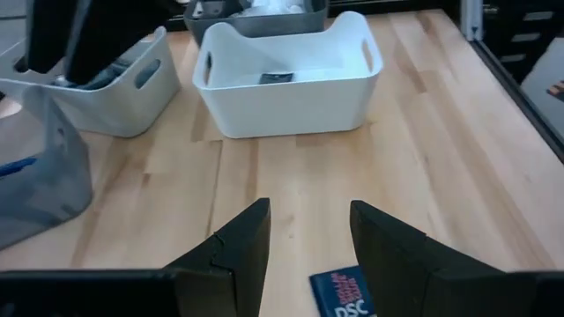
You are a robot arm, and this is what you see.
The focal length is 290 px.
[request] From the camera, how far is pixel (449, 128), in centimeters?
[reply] 33.2 cm
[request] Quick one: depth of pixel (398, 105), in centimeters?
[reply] 36.2 cm
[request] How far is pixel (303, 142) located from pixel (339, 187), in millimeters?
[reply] 73 mm
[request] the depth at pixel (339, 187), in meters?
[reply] 0.295 m
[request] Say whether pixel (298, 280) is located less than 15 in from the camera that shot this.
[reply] yes
